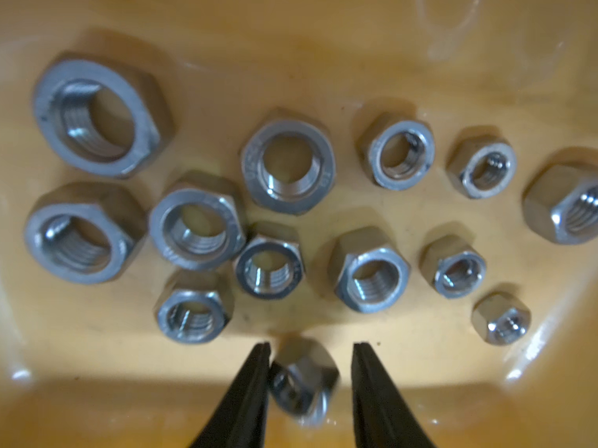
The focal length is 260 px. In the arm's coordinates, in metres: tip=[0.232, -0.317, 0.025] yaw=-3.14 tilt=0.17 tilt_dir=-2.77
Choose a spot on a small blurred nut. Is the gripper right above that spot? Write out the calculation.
Small blurred nut: pixel (302, 379)
Spot straight below the gripper: (314, 350)
Offset right in the image ≈ -0.005 m
Offset up in the image ≈ -0.005 m
Image right, in the arm's axes = (cos(yaw), sin(yaw)) = (cos(-3.14), sin(-3.14)) = (-1.000, -0.002)
Image up, in the arm's axes = (-sin(yaw), cos(yaw)) = (0.002, -1.000)
Move = offset right × image right + offset up × image up = -0.005 × (-1.000, -0.002) + (-0.005) × (0.002, -1.000) = (0.005, 0.005) m
Target = tip + move = (0.232, -0.317) + (0.005, 0.005) = (0.237, -0.312) m
Distance to move = √(0.005² + 0.005²) = 0.007 m
Lined up (within 0.02 m)? 0.007 < 0.02, so yes
